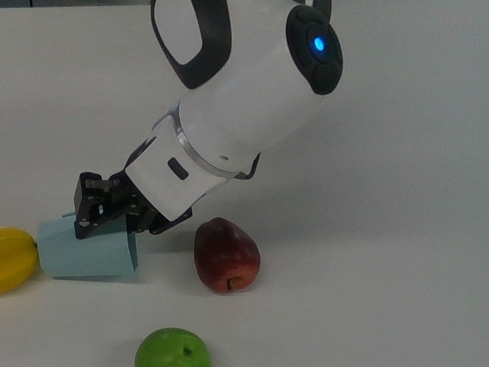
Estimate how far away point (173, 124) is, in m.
0.69
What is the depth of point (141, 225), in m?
0.83
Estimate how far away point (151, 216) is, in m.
0.82
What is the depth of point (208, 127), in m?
0.66
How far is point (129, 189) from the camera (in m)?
0.77
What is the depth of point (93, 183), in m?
0.77
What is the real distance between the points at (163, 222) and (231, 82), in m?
0.25
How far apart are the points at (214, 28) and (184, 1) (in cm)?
3.6
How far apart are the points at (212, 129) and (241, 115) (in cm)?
3.6
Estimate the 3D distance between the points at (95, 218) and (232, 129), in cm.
22.2
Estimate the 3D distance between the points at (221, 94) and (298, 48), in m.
0.07
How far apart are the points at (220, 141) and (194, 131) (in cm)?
2.6
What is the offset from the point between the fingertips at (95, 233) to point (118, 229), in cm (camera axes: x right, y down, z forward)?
2.6, -0.5, 0.0
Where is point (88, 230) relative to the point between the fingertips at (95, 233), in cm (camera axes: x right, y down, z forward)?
-0.5, -0.1, -3.7
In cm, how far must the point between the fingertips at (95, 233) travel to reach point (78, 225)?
3.9
